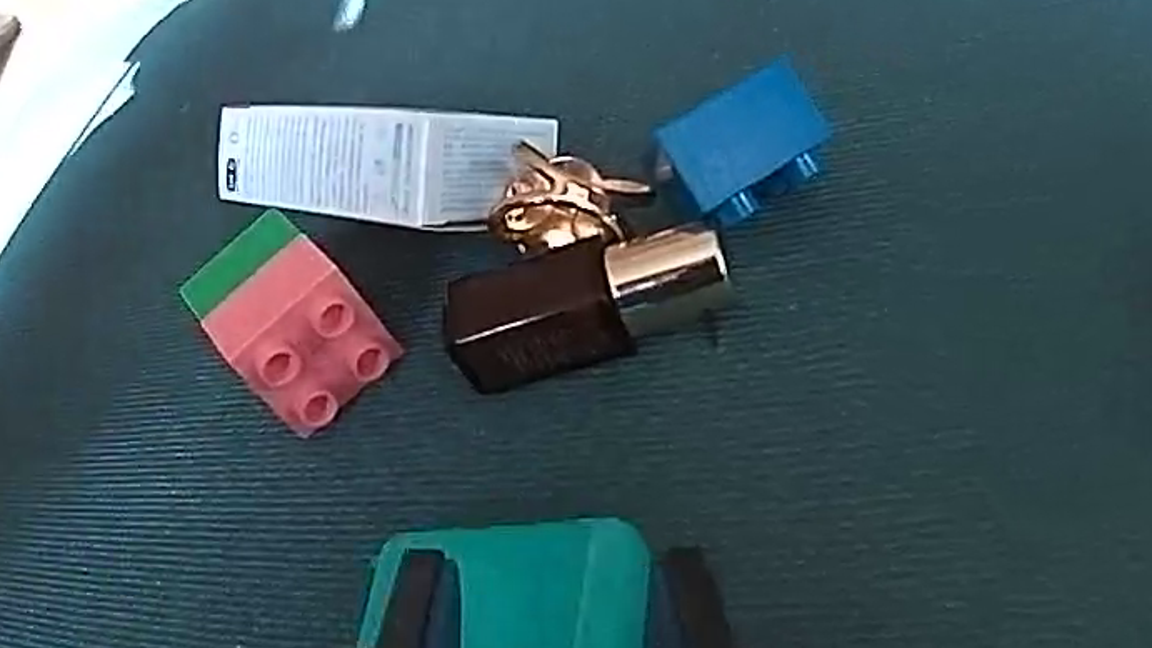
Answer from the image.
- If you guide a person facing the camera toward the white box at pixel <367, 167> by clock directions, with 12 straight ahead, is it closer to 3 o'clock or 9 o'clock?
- 3 o'clock
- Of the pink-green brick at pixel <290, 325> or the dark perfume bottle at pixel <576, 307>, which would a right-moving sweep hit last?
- the dark perfume bottle
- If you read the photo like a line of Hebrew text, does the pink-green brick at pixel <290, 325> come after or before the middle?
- after
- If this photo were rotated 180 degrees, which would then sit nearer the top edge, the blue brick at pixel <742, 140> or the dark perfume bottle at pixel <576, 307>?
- the dark perfume bottle
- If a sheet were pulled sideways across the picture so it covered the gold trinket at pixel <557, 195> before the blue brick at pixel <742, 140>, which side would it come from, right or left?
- left
